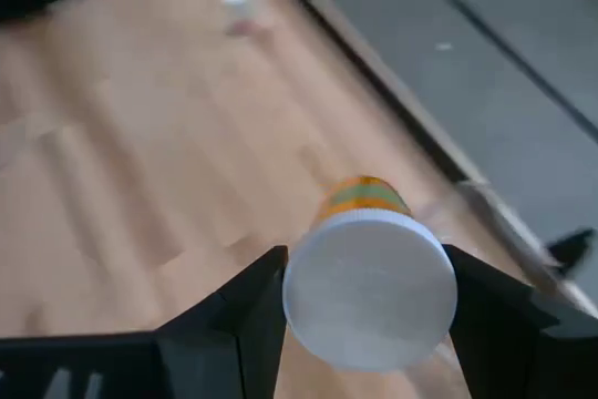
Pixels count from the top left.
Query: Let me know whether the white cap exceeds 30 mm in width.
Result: Yes.
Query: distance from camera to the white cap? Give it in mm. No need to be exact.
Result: 90 mm.
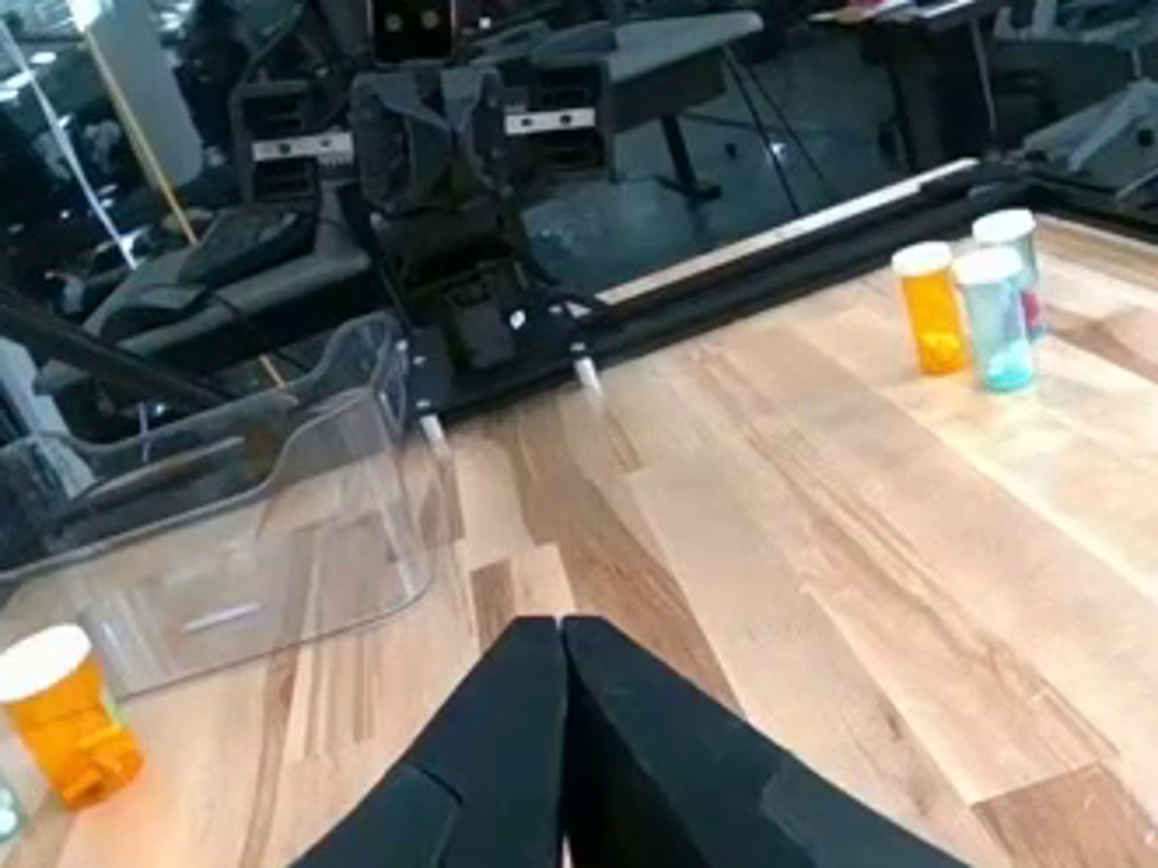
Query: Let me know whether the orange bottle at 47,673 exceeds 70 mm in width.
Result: No.
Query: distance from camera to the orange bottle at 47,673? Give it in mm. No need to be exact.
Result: 454 mm.
